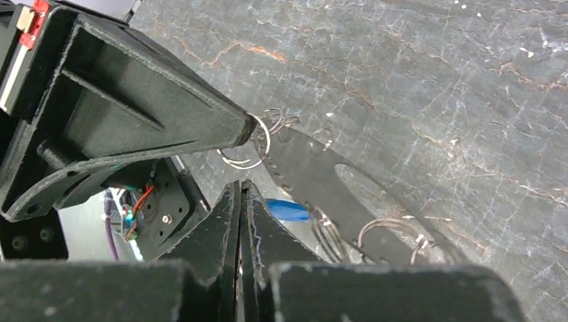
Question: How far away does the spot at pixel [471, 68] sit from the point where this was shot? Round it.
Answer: 30 cm or so.

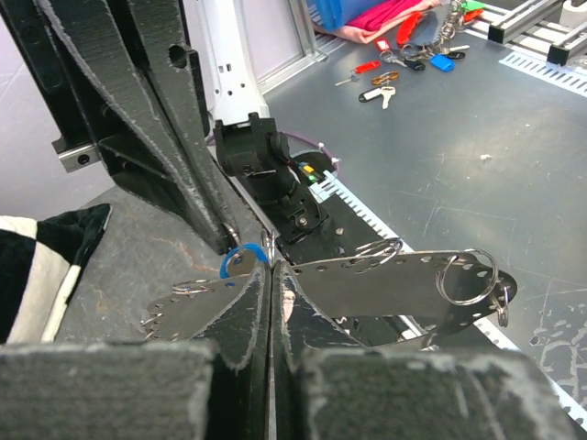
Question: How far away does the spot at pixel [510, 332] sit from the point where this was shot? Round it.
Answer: 41 cm or so.

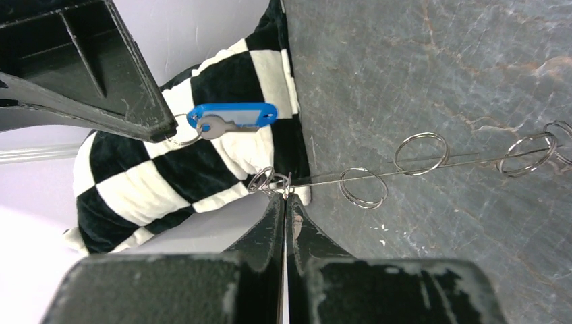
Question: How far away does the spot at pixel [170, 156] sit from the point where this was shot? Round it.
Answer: 63 cm or so.

